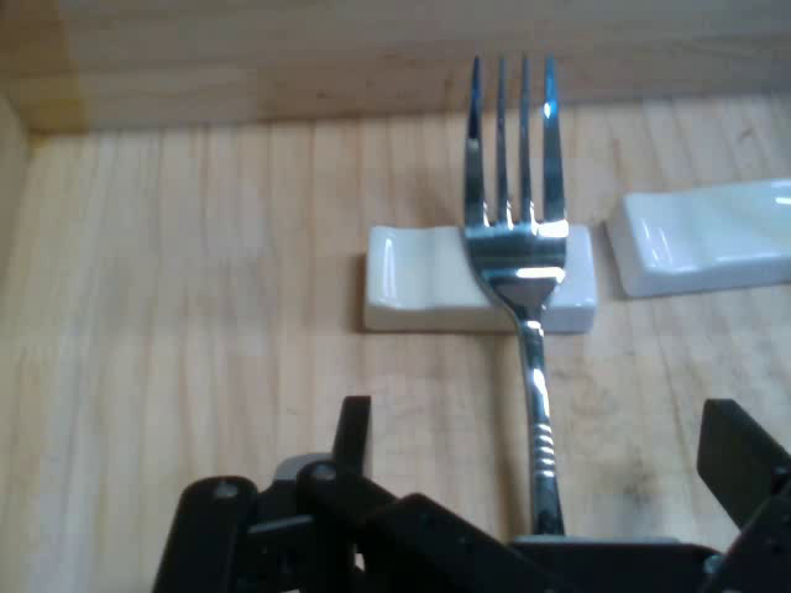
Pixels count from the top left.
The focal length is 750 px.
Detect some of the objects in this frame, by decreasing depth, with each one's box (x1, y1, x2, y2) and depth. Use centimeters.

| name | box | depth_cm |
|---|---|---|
| white ceramic chopstick rest | [607, 179, 791, 296] | 24.1 |
| white ceramic chopstick rest | [365, 225, 597, 332] | 23.5 |
| silver metal fork | [465, 58, 569, 535] | 23.1 |

